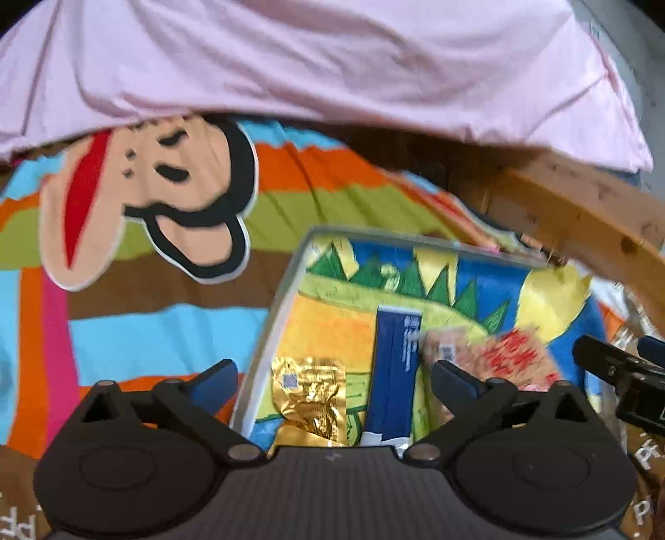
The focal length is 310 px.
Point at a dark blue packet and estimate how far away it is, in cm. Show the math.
Position in the image: (393, 374)
Edge pixels: (371, 375), (416, 381)
Size in the image = √((416 - 371)² + (381 - 375)²) = 45 px
Real size ≈ 3.9 cm
Depth = focal length × real size / size in the image = 310 × 3.9 / 45 = 26.9 cm
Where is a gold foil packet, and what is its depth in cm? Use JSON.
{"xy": [309, 393], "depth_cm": 24.5}
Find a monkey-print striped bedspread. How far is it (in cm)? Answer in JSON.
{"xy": [145, 258], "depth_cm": 26.5}
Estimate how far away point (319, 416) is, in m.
0.232
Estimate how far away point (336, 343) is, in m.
0.283
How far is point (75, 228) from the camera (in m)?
0.246
